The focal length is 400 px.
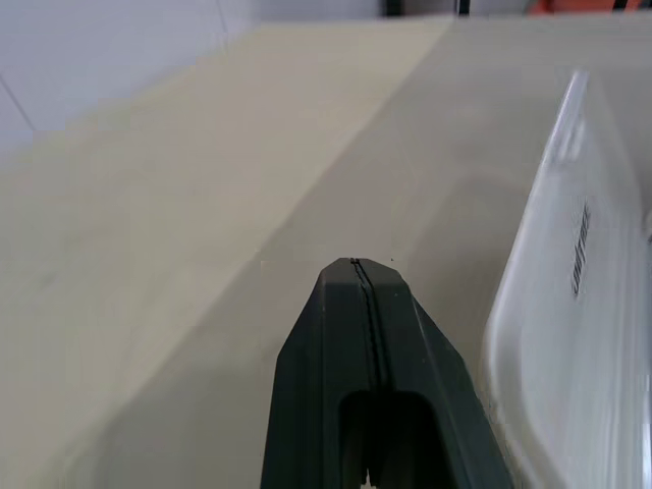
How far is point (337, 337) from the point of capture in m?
0.065

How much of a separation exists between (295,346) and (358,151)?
265mm

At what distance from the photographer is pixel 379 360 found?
0.062 metres

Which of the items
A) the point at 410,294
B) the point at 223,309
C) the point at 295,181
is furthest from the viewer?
the point at 295,181

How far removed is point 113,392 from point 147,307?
0.050m

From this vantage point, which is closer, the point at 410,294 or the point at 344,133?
the point at 410,294

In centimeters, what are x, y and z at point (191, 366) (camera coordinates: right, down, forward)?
(-6.2, 5.5, 18.3)

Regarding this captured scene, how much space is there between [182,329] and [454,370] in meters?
0.168

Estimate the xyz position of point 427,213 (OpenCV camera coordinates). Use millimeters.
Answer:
(60, -19, 238)

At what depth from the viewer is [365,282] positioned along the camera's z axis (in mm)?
77

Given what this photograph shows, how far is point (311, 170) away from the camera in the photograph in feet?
0.986

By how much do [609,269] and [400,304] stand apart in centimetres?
13.9

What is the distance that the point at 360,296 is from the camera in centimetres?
7.2

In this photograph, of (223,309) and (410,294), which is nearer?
(410,294)

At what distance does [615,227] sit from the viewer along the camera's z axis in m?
0.177

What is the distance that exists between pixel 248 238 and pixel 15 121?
0.348 meters

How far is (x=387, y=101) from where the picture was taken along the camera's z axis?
37.8 cm

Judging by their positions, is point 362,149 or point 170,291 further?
point 362,149

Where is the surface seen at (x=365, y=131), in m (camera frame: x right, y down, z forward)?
(0.033, -0.095, 0.336)

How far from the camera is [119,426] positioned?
0.163 metres

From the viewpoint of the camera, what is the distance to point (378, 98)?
0.388m

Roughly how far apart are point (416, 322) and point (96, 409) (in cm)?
16.5

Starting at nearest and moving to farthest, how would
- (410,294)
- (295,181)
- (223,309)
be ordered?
(410,294) < (223,309) < (295,181)
